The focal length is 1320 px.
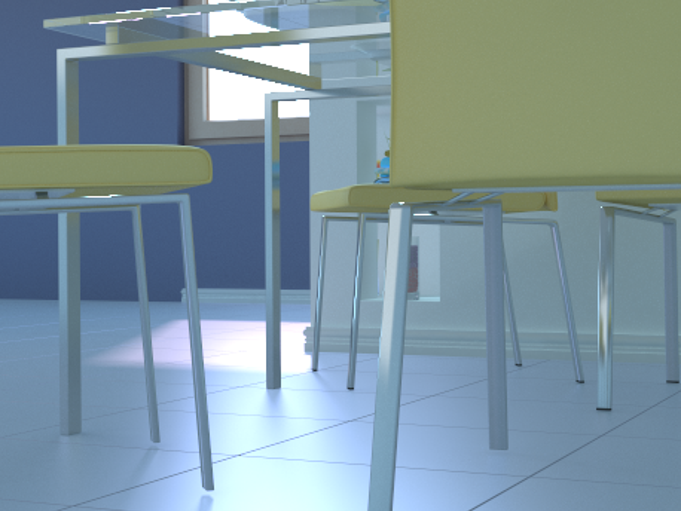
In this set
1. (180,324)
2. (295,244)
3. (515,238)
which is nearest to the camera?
(515,238)

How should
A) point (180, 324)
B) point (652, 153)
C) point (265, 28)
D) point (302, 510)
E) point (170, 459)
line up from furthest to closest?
point (180, 324) → point (265, 28) → point (170, 459) → point (302, 510) → point (652, 153)

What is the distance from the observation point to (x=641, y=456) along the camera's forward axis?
168 cm

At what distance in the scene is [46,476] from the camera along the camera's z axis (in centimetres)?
156

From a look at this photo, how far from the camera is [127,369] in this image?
9.40ft

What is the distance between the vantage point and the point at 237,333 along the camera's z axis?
3954 mm

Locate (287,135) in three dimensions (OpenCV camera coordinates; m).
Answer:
(-0.23, -0.53, 5.86)

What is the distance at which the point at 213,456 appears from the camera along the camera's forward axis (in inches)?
66.6

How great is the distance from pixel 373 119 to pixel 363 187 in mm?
945

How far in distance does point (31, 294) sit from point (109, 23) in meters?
4.75

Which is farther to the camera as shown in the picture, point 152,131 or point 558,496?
point 152,131

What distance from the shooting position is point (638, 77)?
4.00 feet

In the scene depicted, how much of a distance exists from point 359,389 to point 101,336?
160 centimetres

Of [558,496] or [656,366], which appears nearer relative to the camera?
[558,496]

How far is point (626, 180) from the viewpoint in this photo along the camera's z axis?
4.14 ft

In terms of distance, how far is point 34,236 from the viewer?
20.9ft

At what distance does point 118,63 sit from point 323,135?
3099 millimetres

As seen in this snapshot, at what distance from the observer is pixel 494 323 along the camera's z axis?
1689mm

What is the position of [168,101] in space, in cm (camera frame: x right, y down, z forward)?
(-79, -71, 604)

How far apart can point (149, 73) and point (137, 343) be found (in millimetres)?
2749

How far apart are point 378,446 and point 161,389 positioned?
122 cm

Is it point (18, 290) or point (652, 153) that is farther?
point (18, 290)

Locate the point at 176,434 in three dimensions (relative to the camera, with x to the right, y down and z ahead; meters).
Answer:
(-0.24, 0.26, 1.89)
